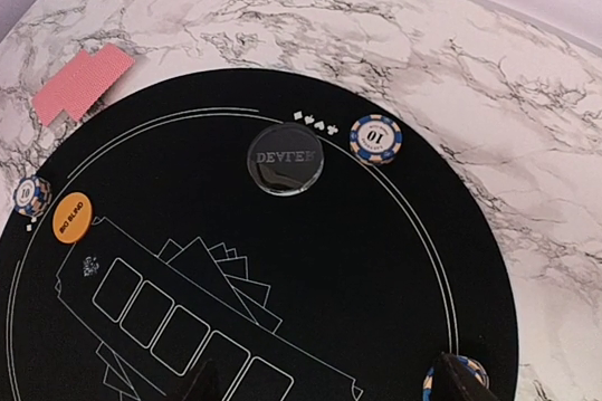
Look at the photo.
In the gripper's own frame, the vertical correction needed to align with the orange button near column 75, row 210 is 0.066m down.
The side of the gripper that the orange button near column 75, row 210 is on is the left.
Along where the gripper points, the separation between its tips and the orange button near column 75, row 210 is 0.203m.
